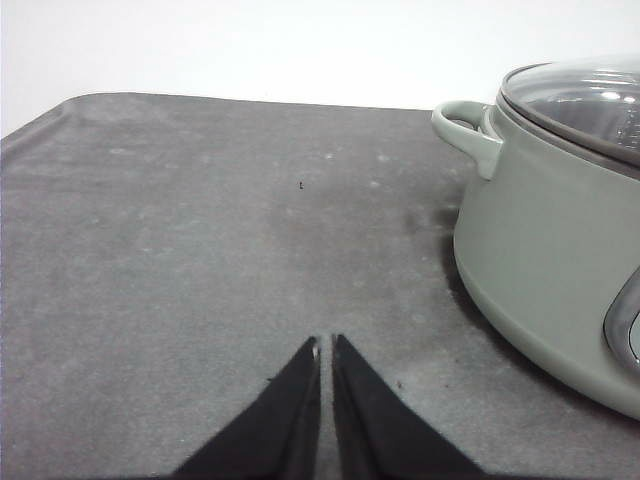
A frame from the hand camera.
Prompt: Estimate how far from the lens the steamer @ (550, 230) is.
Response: 227 millimetres.

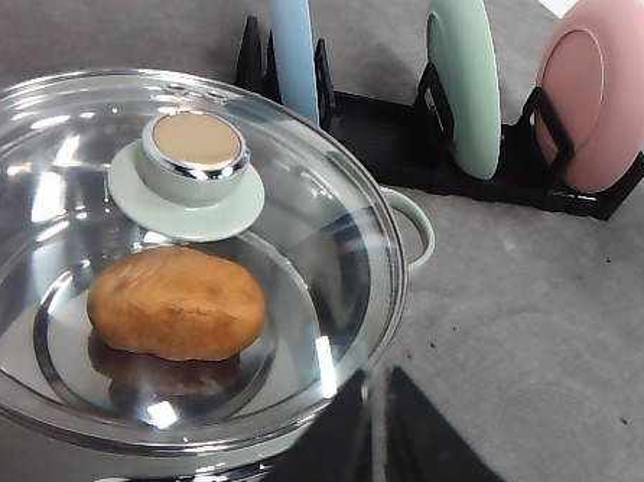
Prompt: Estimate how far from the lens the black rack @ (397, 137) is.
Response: 678 millimetres.

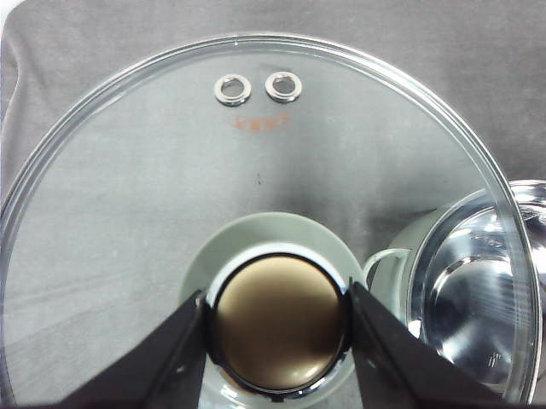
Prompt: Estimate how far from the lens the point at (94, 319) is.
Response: 439 millimetres.

